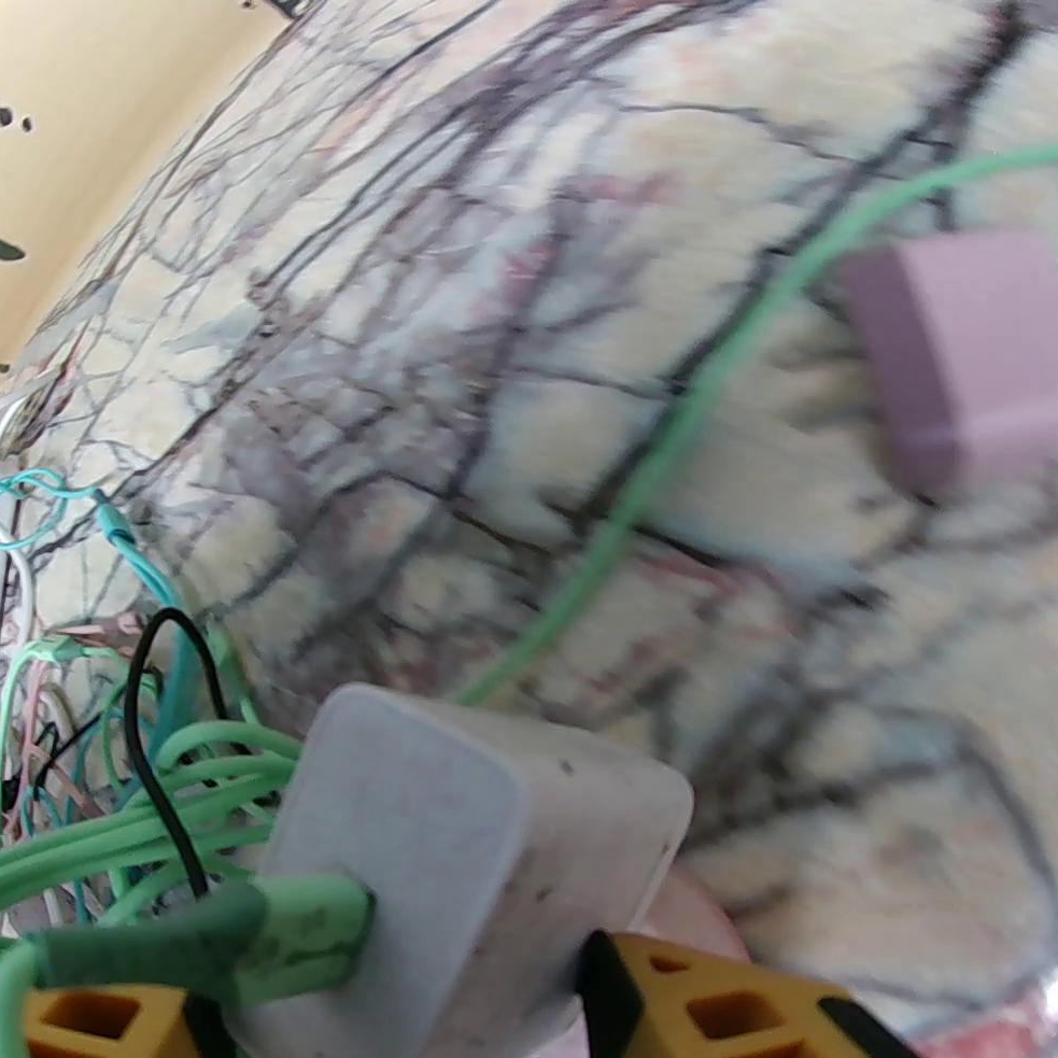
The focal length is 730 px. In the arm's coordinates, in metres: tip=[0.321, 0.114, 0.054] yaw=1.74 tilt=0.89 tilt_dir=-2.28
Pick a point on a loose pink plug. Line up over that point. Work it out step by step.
Loose pink plug: at (973, 355)
Going straight down, the gripper lands at: (436, 917)
Error right in the image: about 0.078 m
Error up in the image: about 0.079 m
Image right, in the arm's axes = (cos(yaw), sin(yaw)) = (cos(1.74), sin(1.74)) = (-0.168, 0.986)
Image up, in the arm's axes = (-sin(yaw), cos(yaw)) = (-0.986, -0.168)
Move = error right * image right + error up * image up = 0.078 * (-0.168, 0.986) + 0.079 * (-0.986, -0.168) = (-0.091, 0.064) m
Goal = tip + move = (0.321, 0.114) + (-0.091, 0.064) = (0.230, 0.178) m
Distance to move = sqrt((-0.091)^2 + 0.064^2) = 0.111 m
Lined up to begin with (within 0.02 m)? 0.111 >= 0.02, so no
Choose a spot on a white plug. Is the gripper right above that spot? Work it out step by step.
White plug: at (465, 850)
Going straight down, the gripper lands at: (436, 917)
Error right in the image: about 0.014 m
Error up in the image: about 0.015 m
Image right, in the arm's axes = (cos(yaw), sin(yaw)) = (cos(1.74), sin(1.74)) = (-0.168, 0.986)
Image up, in the arm's axes = (-sin(yaw), cos(yaw)) = (-0.986, -0.168)
Move = error right * image right + error up * image up = 0.014 * (-0.168, 0.986) + 0.015 * (-0.986, -0.168) = (-0.017, 0.011) m
Goal = tip + move = (0.321, 0.114) + (-0.017, 0.011) = (0.304, 0.125) m
Distance to move = sqrt((-0.017)^2 + 0.011^2) = 0.02025 m
Lined up (within 0.02 m)? 0.02025 >= 0.02, so no
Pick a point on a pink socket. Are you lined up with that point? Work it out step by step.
Pink socket: at (692, 917)
Going straight down, the gripper lands at: (436, 917)
Error right in the image: about 0.020 m
Error up in the image: about -0.015 m
Image right, in the arm's axes = (cos(yaw), sin(yaw)) = (cos(1.74), sin(1.74)) = (-0.168, 0.986)
Image up, in the arm's axes = (-sin(yaw), cos(yaw)) = (-0.986, -0.168)
Move = error right * image right + error up * image up = 0.020 * (-0.168, 0.986) + (-0.015) * (-0.986, -0.168) = (0.011, 0.022) m
Goal = tip + move = (0.321, 0.114) + (0.011, 0.022) = (0.332, 0.136) m
Distance to move = sqrt(0.011^2 + 0.022^2) = 0.025 m
Lined up (within 0.02 m)? 0.025 >= 0.02, so no
